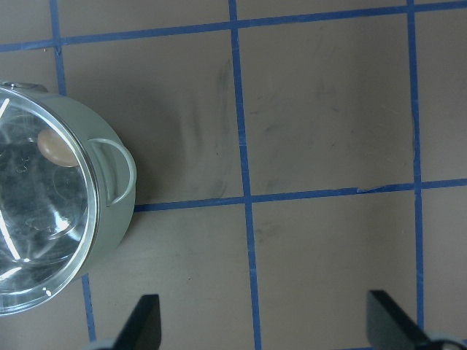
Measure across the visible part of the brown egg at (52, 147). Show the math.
Physical size: about 5.2 cm
Edges: (40, 133), (69, 166)
Apparent size = sqrt((69 - 40)^2 + (166 - 133)^2) = 44 px
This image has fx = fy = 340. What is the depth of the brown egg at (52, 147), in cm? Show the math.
Distance = focal length * physical size / apparent size = 340 * 5.2 / 44 = 40.2 cm
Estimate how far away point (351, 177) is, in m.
0.47
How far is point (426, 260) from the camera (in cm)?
47.4
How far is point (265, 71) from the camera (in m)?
0.45
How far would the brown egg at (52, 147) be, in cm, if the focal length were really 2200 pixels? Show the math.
Distance = focal length * physical size / apparent size = 2200 * 5.2 / 44 = 260.0 cm
